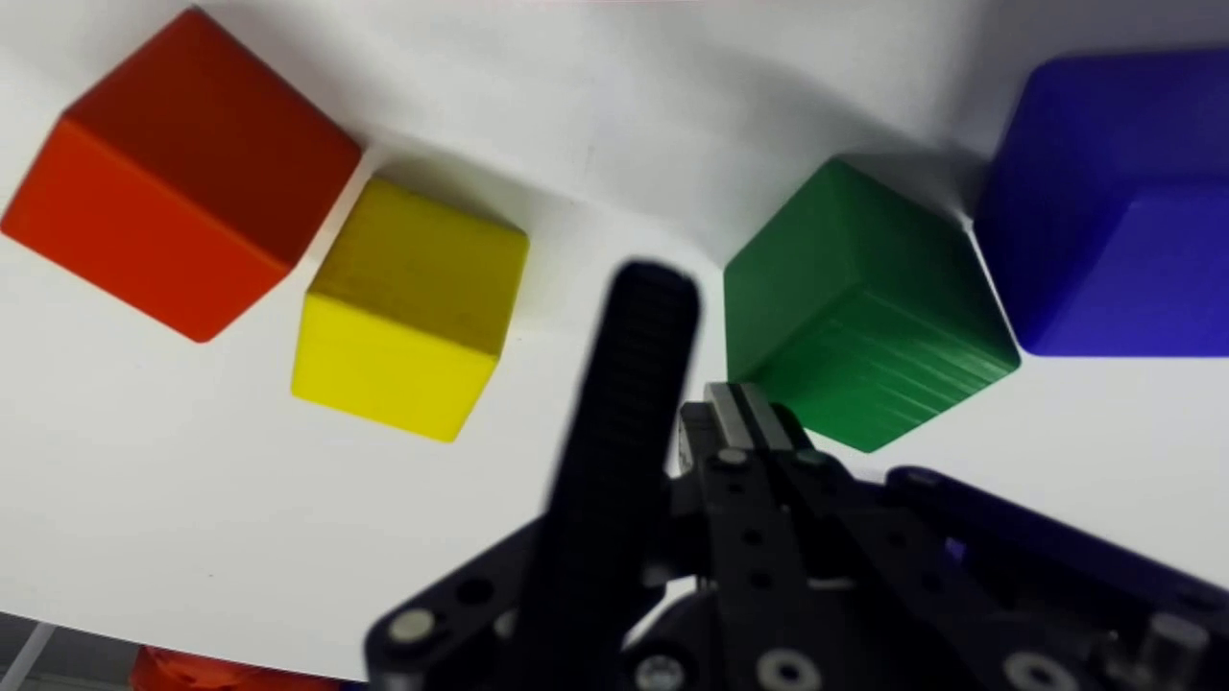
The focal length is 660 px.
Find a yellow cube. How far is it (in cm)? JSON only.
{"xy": [412, 297], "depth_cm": 17.2}
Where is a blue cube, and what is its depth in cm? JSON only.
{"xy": [1133, 212], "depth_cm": 11.7}
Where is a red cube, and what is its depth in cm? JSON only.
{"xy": [182, 182], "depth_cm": 14.2}
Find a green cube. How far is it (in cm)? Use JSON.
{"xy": [865, 306], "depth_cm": 14.3}
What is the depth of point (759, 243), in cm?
19.1
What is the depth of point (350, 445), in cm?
31.8
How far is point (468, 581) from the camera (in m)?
0.097
